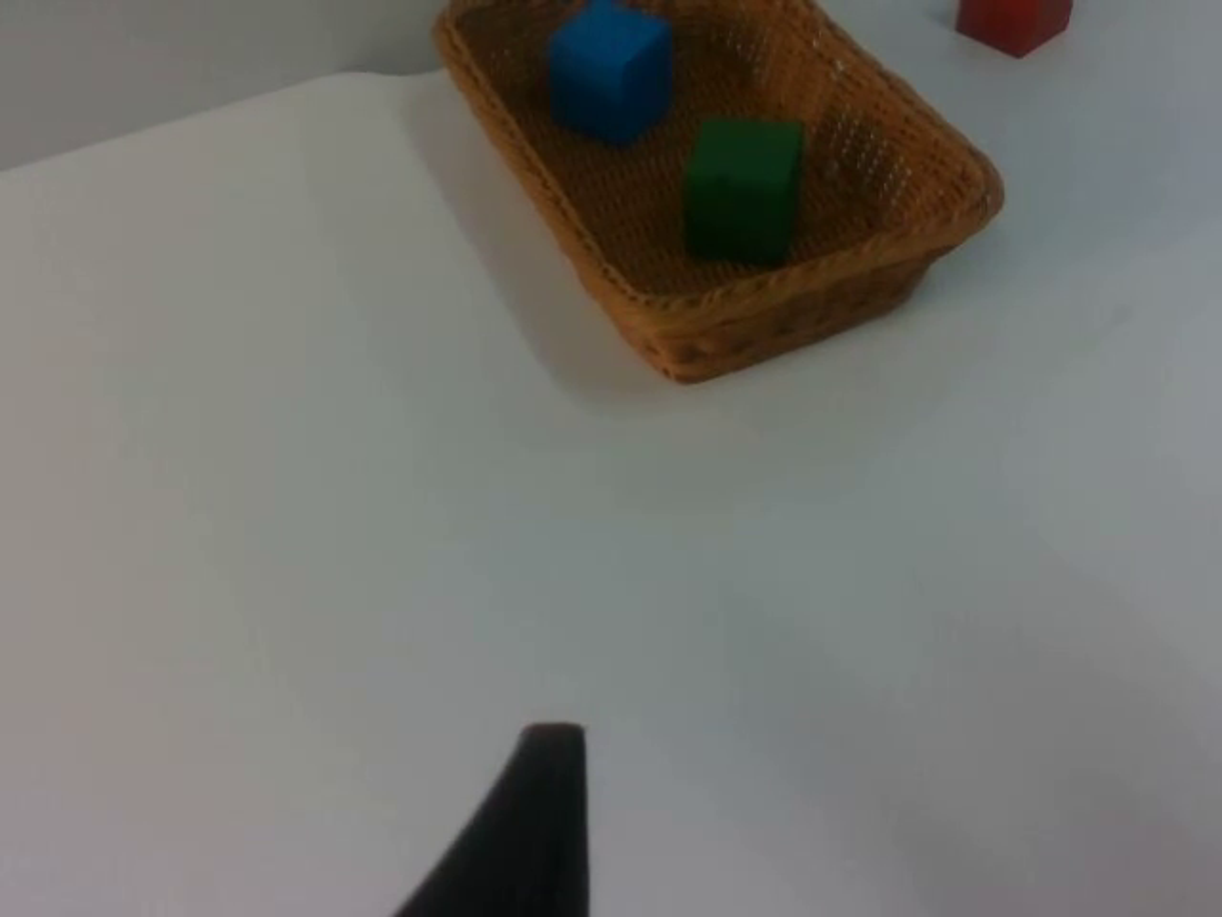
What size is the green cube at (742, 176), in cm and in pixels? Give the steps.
Actual size ≈ 6.6 cm
Edge pixels: (737, 261), (746, 121)
Apparent size = √((746 − 737)² + (261 − 121)²) = 140 px
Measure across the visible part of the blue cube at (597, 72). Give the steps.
Actual size ≈ 6.7 cm
Edge pixels: (550, 72), (671, 72)
Apparent size = 671 − 550 = 121 px
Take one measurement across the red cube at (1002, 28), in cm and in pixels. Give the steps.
Actual size ≈ 6.6 cm
Edge pixels: (957, 28), (1066, 28)
Apparent size = 1066 − 957 = 109 px
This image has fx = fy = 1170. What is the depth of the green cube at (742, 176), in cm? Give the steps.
Depth = focal length × actual size / apparent size = 1170 × 6.6 / 140 = 55.2 cm
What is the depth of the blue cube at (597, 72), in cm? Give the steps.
Depth = focal length × actual size / apparent size = 1170 × 6.7 / 121 = 64.8 cm
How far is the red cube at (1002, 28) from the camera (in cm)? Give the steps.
Depth = focal length × actual size / apparent size = 1170 × 6.6 / 109 = 70.8 cm
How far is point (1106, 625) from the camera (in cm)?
45.8
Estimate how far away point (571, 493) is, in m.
0.508
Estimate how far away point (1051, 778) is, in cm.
41.8
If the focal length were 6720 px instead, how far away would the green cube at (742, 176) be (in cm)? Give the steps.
Depth = focal length × actual size / apparent size = 6720 × 6.6 / 140 = 316.8 cm
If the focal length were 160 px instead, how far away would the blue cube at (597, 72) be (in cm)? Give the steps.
Depth = focal length × actual size / apparent size = 160 × 6.7 / 121 = 8.9 cm
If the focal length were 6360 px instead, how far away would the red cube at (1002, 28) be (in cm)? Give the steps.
Depth = focal length × actual size / apparent size = 6360 × 6.6 / 109 = 385.1 cm
